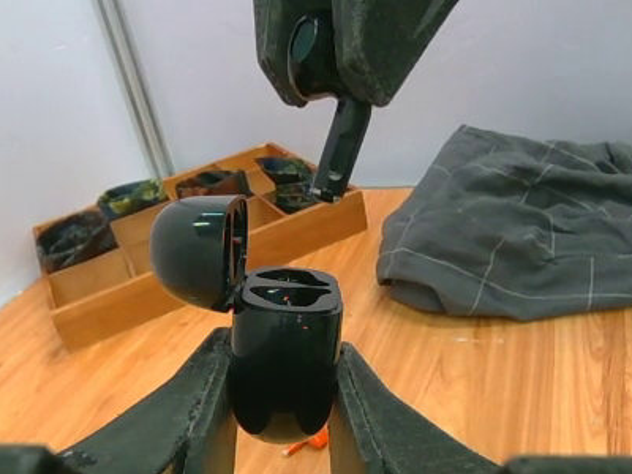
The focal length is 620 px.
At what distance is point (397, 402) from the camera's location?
3.96 inches

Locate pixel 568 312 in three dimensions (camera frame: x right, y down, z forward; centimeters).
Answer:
(20.2, 6.1, 50.1)

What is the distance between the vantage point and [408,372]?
0.478 meters

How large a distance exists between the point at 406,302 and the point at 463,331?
60 millimetres

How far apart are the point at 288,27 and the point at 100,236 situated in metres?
0.621

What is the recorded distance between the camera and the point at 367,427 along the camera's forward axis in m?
0.088

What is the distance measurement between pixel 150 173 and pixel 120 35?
21.8 cm

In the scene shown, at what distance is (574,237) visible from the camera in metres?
0.542

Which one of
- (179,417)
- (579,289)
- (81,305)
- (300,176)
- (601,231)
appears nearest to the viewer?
(179,417)

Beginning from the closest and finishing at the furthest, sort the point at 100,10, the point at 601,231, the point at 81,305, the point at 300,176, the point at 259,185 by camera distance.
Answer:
the point at 601,231 < the point at 81,305 < the point at 300,176 < the point at 259,185 < the point at 100,10

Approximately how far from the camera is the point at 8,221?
0.761 m

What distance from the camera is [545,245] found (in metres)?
0.540

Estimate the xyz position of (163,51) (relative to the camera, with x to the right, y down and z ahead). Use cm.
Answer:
(-22.7, -27.5, 92.1)

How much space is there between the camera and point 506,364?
46.6 centimetres

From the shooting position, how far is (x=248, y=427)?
110 mm

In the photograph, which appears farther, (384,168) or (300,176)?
(384,168)

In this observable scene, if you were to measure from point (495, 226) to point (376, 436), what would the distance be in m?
0.478

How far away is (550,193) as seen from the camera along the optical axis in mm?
582

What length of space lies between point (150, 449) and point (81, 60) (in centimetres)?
90.3

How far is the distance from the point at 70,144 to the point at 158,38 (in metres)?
0.205

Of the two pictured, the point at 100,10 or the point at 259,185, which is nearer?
the point at 259,185

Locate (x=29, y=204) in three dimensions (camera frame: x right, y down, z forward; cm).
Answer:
(-37.5, -4.2, 79.1)

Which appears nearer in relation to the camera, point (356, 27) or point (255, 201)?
point (356, 27)
